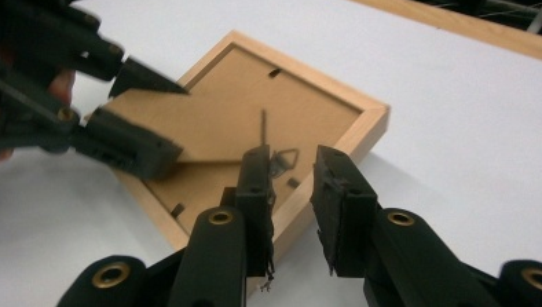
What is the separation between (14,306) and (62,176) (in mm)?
84

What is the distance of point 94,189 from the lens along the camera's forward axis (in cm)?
19.5

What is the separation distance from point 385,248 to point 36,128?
0.398ft

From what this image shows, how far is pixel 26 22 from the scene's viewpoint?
129 millimetres

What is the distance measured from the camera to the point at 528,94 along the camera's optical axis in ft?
0.811

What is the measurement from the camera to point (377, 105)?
0.497 ft

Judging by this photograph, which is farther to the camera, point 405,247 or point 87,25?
point 87,25

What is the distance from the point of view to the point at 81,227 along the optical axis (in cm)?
17.6

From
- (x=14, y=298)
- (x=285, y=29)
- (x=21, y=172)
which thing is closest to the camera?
(x=14, y=298)

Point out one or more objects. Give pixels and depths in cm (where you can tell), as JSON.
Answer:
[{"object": "backing", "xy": [227, 81], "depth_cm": 18.8}, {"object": "small metal hanger", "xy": [285, 160]}]

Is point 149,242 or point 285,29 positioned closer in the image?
point 149,242

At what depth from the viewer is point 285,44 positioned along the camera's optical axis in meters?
0.313

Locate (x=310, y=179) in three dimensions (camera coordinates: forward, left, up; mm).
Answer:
(139, -18, -12)

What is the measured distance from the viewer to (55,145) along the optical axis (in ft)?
0.362

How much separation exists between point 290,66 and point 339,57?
13.7 cm

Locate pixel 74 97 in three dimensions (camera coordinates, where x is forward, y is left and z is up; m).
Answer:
(0.264, 0.176, 0.051)

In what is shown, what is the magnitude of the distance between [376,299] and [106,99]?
0.268 meters

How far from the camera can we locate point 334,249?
7.6 centimetres
